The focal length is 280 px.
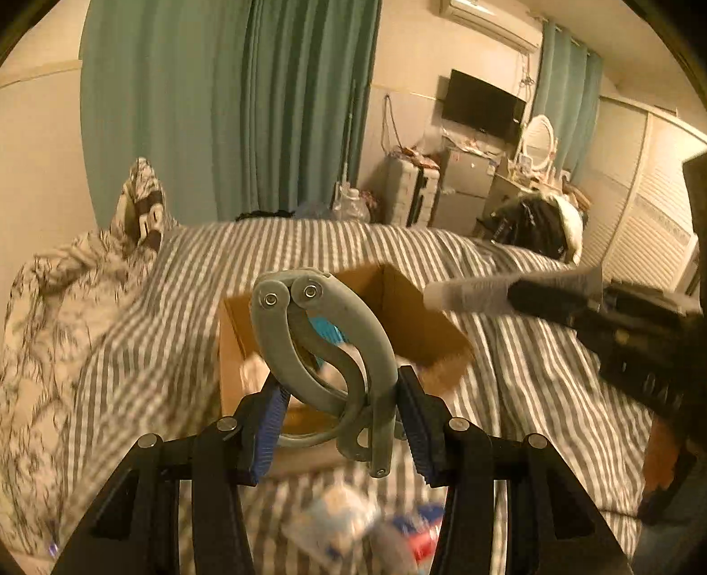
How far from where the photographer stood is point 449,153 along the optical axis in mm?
1661

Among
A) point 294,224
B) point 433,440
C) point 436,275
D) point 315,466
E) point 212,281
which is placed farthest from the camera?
point 294,224

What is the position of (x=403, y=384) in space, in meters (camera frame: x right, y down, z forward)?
(0.020, 0.037, 0.101)

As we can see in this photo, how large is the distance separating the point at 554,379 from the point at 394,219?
1.684 meters

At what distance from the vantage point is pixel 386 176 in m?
2.097

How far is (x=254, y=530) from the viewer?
0.154 m

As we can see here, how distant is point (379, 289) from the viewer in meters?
0.382

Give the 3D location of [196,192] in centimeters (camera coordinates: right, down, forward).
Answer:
(-79.0, -49.3, 119.3)

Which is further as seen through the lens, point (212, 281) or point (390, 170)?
point (390, 170)

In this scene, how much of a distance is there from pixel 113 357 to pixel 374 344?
1.235 feet

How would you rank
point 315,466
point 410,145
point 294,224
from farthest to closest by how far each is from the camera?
point 410,145, point 294,224, point 315,466

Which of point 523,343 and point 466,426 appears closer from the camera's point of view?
point 466,426

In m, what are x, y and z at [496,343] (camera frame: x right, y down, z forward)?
(0.235, 0.089, 0.404)

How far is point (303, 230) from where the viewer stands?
1.972ft

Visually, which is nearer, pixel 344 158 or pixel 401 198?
pixel 401 198

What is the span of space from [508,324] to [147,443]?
48.5cm

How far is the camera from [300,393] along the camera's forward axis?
9.9 centimetres

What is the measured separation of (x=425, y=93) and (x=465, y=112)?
1.126ft

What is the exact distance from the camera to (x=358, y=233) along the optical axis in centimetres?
62.0

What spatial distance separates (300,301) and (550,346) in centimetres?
43.1

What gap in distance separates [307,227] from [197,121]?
1032 mm

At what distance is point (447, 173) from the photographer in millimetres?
1724

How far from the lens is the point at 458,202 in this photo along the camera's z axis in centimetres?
184.9
